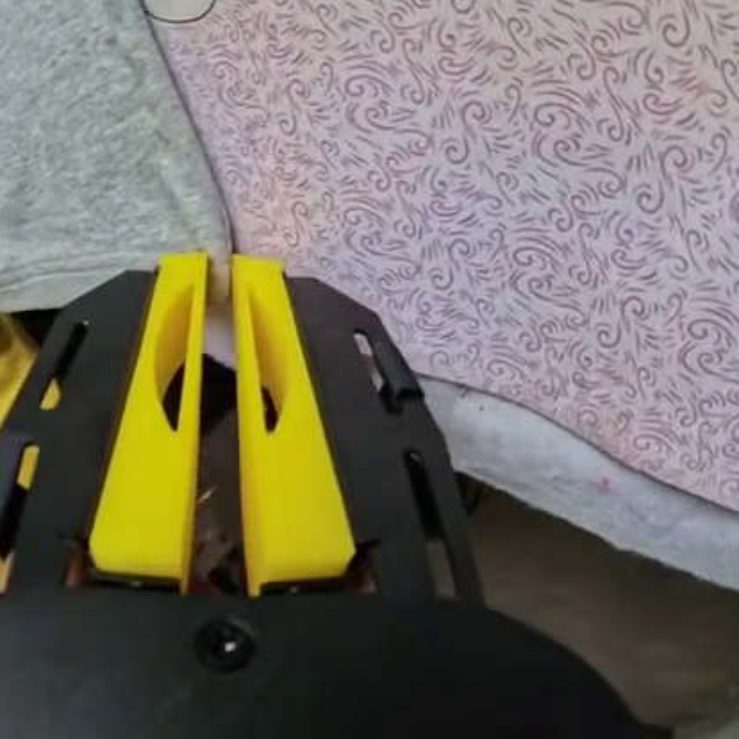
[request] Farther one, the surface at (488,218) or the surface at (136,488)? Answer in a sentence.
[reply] It would be the surface at (488,218).
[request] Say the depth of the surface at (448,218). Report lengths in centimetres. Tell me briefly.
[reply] Roughly 14.1 centimeters from the viewpoint.
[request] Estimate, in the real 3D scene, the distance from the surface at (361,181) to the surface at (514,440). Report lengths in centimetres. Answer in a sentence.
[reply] That's roughly 10.0 centimeters.
